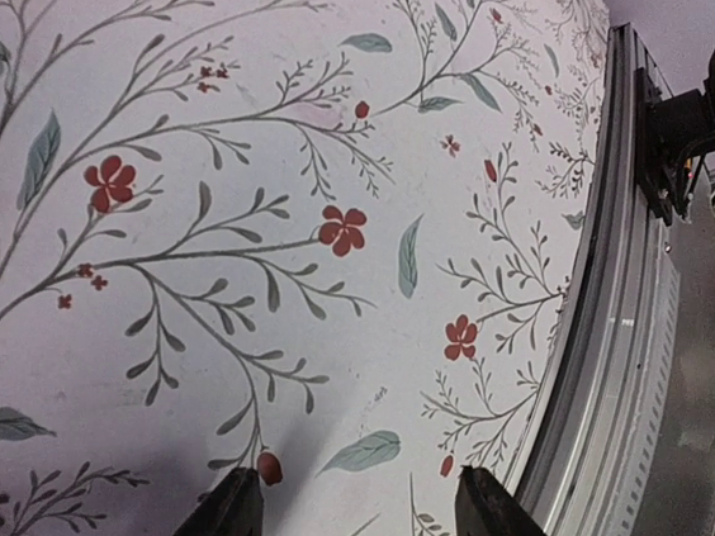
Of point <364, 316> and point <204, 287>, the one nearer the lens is point <204, 287>.
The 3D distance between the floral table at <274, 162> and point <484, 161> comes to 0.102m.
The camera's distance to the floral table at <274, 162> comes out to 0.131m.
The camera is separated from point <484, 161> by 0.187m.
